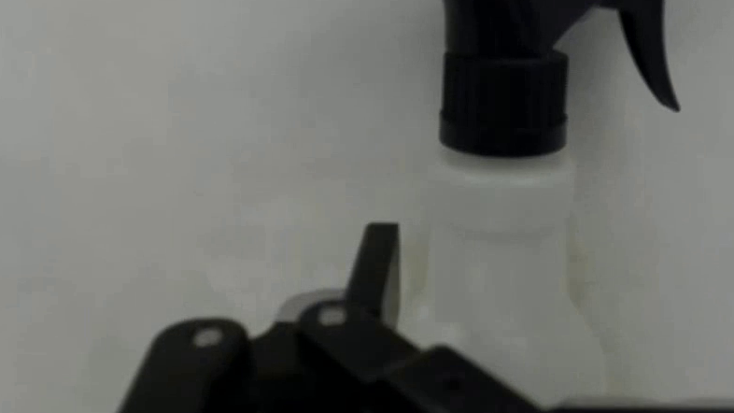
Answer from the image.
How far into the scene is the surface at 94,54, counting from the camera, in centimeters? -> Approximately 22.9 centimeters.
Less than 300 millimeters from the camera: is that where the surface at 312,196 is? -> yes
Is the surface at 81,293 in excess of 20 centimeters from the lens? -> yes
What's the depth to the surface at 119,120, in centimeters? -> The depth is 23.6 centimeters.
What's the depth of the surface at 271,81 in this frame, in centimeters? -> Around 22.2 centimeters.
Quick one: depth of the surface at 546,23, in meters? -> About 0.159 meters from the camera.
